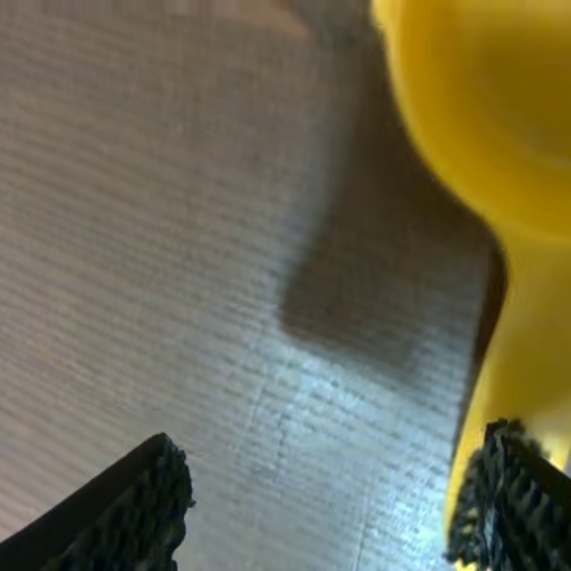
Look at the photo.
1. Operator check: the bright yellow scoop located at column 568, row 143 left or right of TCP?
right
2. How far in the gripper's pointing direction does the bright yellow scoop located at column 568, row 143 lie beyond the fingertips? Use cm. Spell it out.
three centimetres
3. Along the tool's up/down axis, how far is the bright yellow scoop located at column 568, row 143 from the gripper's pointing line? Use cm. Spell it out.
five centimetres up
